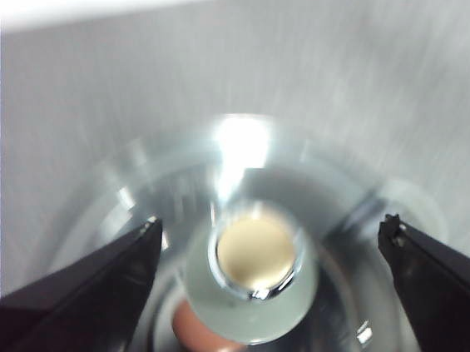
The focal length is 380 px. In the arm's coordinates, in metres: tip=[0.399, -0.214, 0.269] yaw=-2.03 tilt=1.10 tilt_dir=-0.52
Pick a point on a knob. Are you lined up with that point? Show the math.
Knob: pixel (257, 252)
Spot straight below the gripper: (257, 293)
Error right in the image ≈ -0.001 m
Error up in the image ≈ 0.017 m
Image right, in the arm's axes = (cos(yaw), sin(yaw)) = (cos(-2.03), sin(-2.03)) = (-0.443, -0.896)
Image up, in the arm's axes = (-sin(yaw), cos(yaw)) = (0.896, -0.443)
Move = error right × image right + error up × image up = -0.001 × (-0.443, -0.896) + 0.017 × (0.896, -0.443) = (0.016, -0.007) m
New position = tip + move = (0.399, -0.214) + (0.016, -0.007) = (0.415, -0.221) m
Length of the move = √(0.016² + (-0.007)²) = 0.017 m
Lined up (within 0.02 m)? 0.017 < 0.02, so yes
